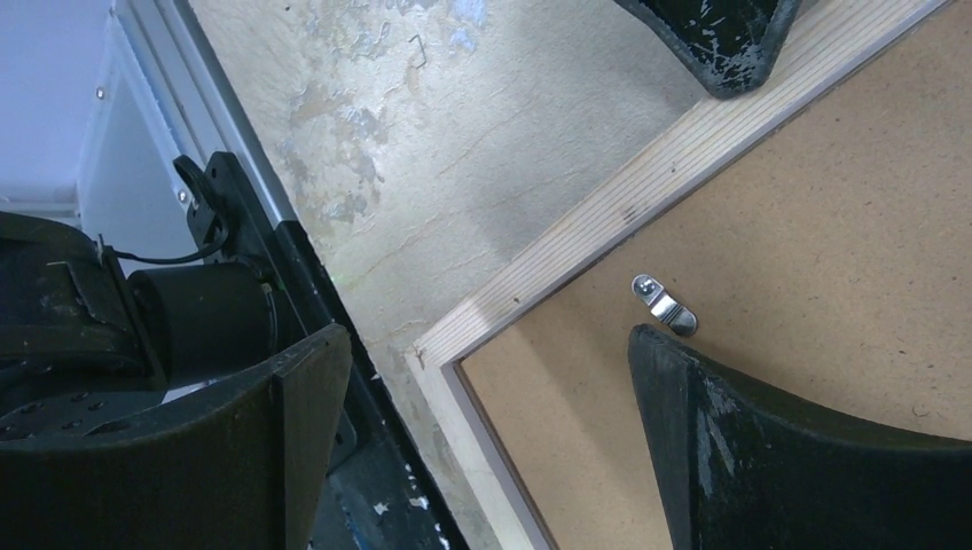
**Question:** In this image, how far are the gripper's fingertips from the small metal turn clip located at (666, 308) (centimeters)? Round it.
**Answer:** about 5 cm

